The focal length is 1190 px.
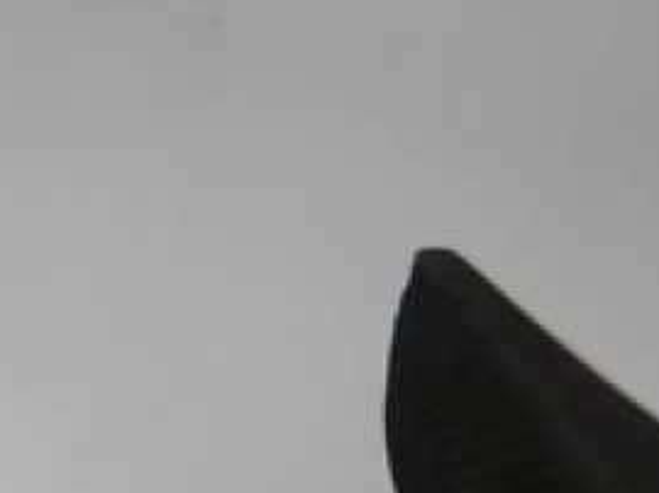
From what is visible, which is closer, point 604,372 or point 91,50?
point 604,372

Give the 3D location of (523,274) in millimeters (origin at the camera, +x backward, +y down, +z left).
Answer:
(-389, 8, -59)

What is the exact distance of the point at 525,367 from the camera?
99mm

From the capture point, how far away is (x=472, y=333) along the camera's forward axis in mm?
104

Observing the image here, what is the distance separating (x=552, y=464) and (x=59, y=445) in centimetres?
27.5

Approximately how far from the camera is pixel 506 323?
10.7 cm

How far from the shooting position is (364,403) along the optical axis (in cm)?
36.0

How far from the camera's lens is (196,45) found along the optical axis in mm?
428

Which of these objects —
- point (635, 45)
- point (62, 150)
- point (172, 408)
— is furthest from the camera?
point (635, 45)

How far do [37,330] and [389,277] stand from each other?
110 mm

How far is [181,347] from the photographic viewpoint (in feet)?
1.193

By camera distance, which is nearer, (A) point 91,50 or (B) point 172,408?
(B) point 172,408

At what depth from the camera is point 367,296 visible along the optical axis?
379 millimetres

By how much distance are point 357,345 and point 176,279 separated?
0.192 ft

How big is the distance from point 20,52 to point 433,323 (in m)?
0.341

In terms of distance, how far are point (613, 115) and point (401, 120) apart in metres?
0.072

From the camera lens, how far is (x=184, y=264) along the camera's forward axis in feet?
1.243

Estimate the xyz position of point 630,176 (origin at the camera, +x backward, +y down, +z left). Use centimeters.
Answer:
(-41.3, -2.4, -9.8)

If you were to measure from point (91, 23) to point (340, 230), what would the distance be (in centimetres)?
12.5

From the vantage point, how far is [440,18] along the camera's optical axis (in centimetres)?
44.5

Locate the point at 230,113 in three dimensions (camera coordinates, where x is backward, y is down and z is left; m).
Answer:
(-0.413, -0.046, 0.034)

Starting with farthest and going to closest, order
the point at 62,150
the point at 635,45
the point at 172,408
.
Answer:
the point at 635,45, the point at 62,150, the point at 172,408
